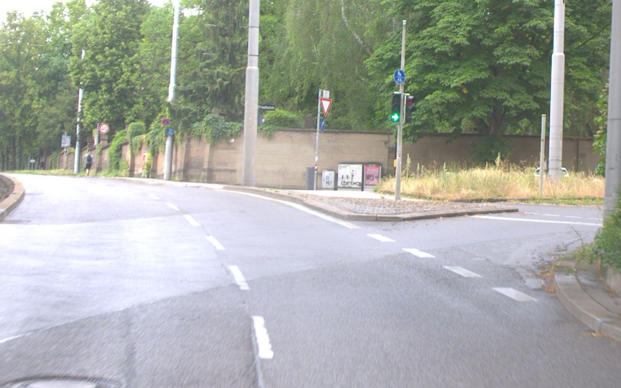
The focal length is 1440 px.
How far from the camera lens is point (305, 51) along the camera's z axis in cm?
6936

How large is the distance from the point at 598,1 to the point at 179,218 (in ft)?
119

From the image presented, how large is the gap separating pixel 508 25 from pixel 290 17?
19.9m

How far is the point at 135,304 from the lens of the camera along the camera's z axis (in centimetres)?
1518

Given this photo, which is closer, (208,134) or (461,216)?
(461,216)

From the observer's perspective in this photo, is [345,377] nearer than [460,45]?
Yes

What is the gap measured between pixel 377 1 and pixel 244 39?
715 cm

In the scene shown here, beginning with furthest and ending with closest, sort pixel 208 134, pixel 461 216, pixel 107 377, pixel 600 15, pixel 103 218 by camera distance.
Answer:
pixel 208 134 → pixel 600 15 → pixel 461 216 → pixel 103 218 → pixel 107 377

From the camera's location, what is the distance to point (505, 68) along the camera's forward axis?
6865cm

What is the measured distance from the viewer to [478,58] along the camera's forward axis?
198 ft

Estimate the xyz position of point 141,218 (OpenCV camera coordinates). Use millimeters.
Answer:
(-3309, 472, 28423)

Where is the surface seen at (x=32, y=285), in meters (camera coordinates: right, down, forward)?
(-3.11, 1.02, 16.24)

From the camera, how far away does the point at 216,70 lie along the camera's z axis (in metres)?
69.5

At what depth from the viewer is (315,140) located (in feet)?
222

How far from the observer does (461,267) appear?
20.6 metres

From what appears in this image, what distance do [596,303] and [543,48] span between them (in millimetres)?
44193

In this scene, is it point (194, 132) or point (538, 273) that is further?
point (194, 132)

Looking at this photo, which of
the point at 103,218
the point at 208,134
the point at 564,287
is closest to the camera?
the point at 564,287

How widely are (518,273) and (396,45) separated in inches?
1731

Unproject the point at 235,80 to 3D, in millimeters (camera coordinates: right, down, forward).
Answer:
(-3541, -5345, 68574)

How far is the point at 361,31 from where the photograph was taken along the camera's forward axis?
6639cm

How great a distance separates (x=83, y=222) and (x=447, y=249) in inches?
281

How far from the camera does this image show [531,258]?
21982 millimetres
